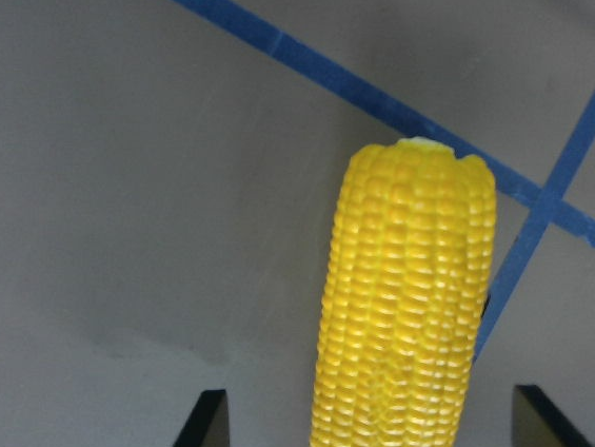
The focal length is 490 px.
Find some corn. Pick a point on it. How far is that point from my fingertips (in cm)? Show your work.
Where the fingertips would meet: pixel (365, 401), depth ≈ 16.0 cm
Corn: pixel (408, 267), depth ≈ 14.2 cm
Ahead = object depth - fingertip depth = 14.2 - 16.0 = -1.8 cm
Right of the fingertips ≈ 1.1 cm
Down from the fingertips ≈ -4.6 cm
Distance = sqrt(ahead^2 + right^2 + down^2) = sqrt((-1.8)^2 + 1.1^2 + (-4.6)^2) = 5.1 cm
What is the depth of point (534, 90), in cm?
18.9
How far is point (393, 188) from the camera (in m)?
0.144
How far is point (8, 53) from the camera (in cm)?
15.7
